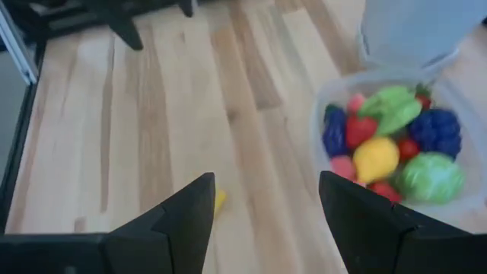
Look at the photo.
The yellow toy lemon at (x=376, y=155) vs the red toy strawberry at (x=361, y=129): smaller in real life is the red toy strawberry.
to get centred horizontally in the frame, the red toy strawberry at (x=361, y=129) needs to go left.
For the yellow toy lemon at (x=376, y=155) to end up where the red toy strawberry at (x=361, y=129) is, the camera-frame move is 10 mm to the left, 27 mm up and 11 mm forward.
